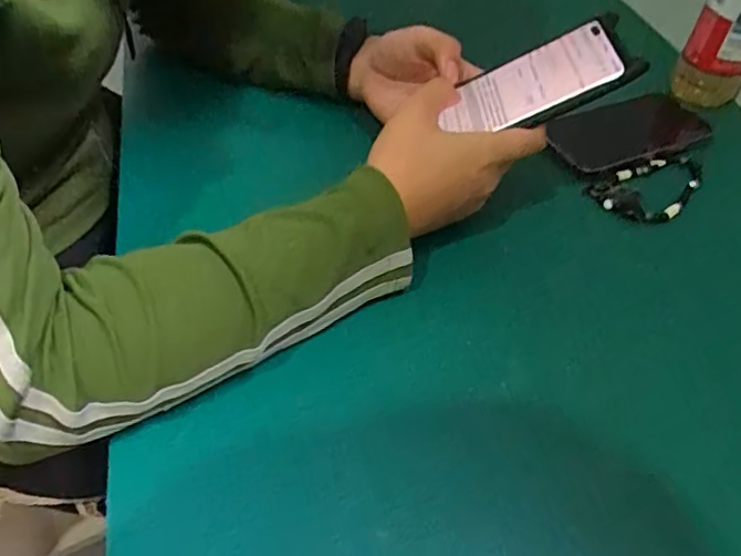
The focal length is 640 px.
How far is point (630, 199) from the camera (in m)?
0.53
